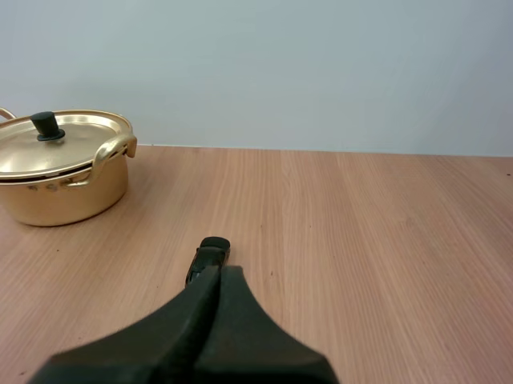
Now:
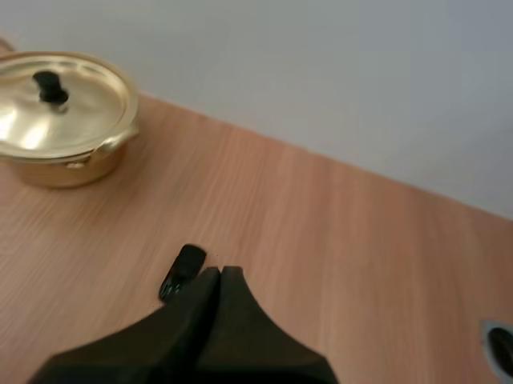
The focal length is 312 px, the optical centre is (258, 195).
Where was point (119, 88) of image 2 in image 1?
[111, 124]
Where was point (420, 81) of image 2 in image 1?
[381, 40]
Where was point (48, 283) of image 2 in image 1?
[59, 308]
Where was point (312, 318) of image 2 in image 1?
[367, 281]
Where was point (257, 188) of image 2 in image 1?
[266, 186]
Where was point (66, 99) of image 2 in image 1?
[63, 135]
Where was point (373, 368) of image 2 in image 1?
[463, 314]
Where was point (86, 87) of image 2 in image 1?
[80, 128]
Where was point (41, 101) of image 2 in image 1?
[40, 140]
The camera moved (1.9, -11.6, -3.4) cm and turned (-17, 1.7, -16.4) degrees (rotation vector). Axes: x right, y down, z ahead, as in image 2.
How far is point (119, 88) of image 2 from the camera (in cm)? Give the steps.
Same point in image 1: (111, 124)
Lens distortion: small
Corrected for the turn = (111, 124) rotated by (17, -1.7, 16.4) degrees = (122, -34)
Shift in y = -34 - 88 = -122 px
Pixels from centre = -34 - 195 = -229 px
Depth = (focal length * move down - pixels from centre * move ahead) / shift = (312 * (-11.6) - (-229) * (-3.4)) / (-122) = (-3619.2 - 778.6) / (-122) = -4397.8 / (-122) = 36.0 cm
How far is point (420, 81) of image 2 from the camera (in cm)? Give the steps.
Same point in image 1: (381, 40)
Lens distortion: small
Corrected for the turn = (381, 40) rotated by (17, -1.7, 16.4) degrees = (455, -42)
Shift in y = -42 - 81 = -123 px
Pixels from centre = -42 - 195 = -237 px
Depth = (focal length * move down - pixels from centre * move ahead) / shift = (312 * (-11.6) - (-237) * (-3.4)) / (-123) = (-3619.2 - 805.8) / (-123) = -4425 / (-123) = 36.0 cm
